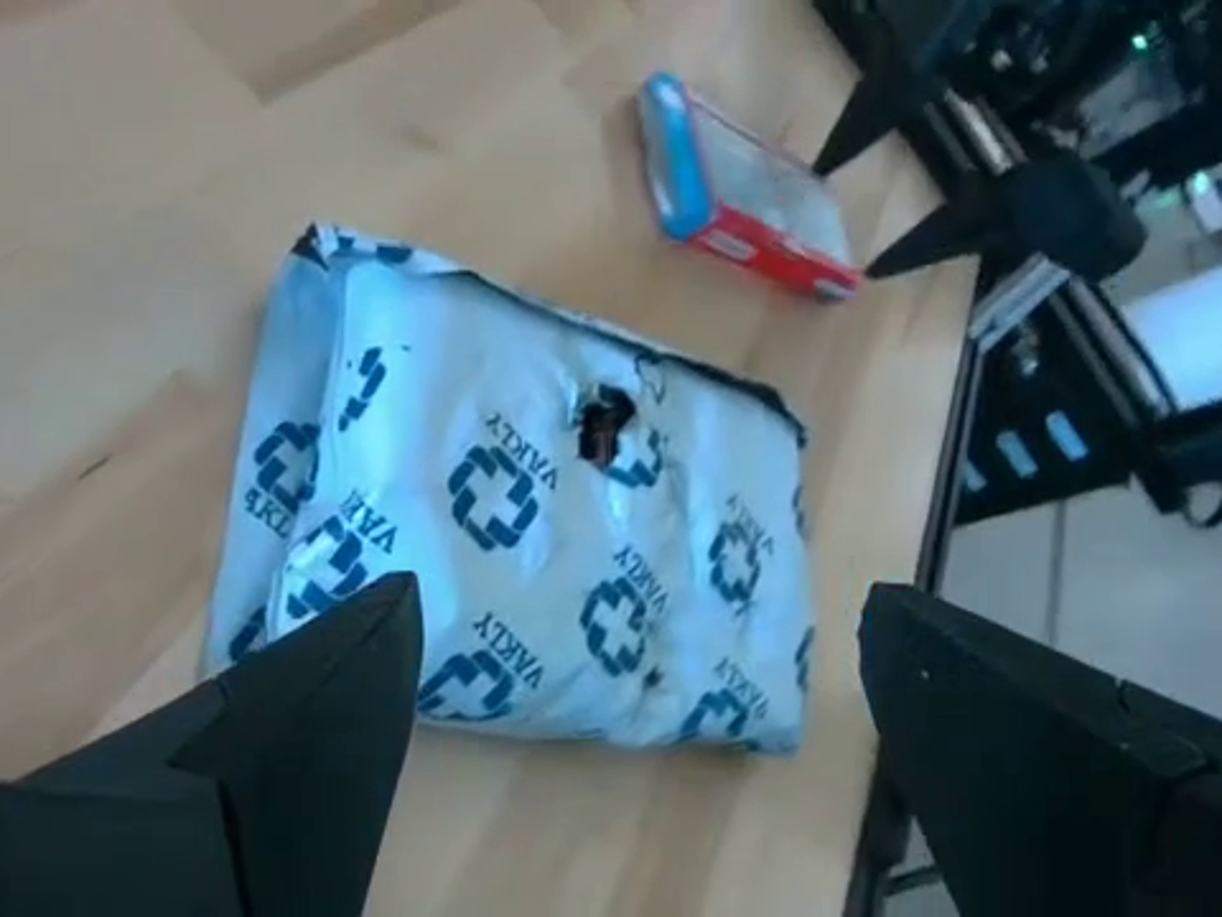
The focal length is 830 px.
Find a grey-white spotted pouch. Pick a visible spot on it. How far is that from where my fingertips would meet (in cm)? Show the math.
Where the fingertips would meet: pixel (643, 612), depth ≈ 11.0 cm
Grey-white spotted pouch: pixel (507, 574), depth ≈ 20.5 cm
Forward = object depth − fingertip depth = 20.5 − 11.0 = 9.5 cm
Right of the fingertips ≈ -2.5 cm
Down from the fingertips ≈ 0.7 cm
Total distance = √(forward² + right² + down²) = √(9.5² + (-2.5)² + 0.7²) = 9.8 cm
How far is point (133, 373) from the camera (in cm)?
20.7
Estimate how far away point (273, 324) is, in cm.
23.3
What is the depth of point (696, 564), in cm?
24.9
